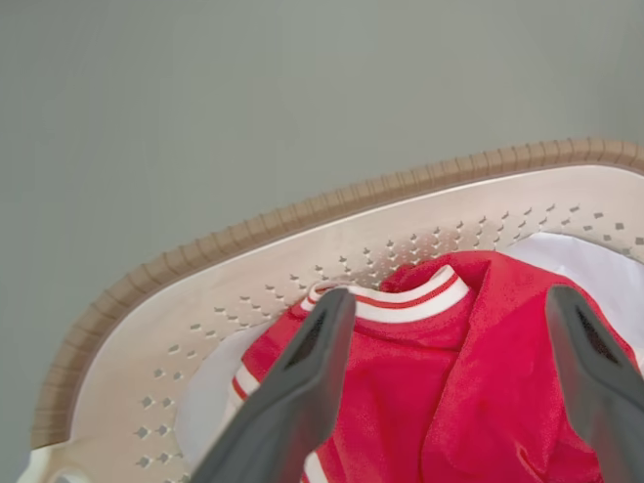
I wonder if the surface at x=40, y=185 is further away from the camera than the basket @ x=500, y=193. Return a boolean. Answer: true
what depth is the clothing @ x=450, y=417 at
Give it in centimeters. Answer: 21.7 centimeters
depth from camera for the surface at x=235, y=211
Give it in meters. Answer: 0.374 meters
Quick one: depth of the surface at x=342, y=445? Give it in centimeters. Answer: 22.9 centimeters
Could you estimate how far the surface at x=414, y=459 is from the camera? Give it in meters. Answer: 0.224 meters
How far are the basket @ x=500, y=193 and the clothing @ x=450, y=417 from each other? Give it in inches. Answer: 4.3 inches
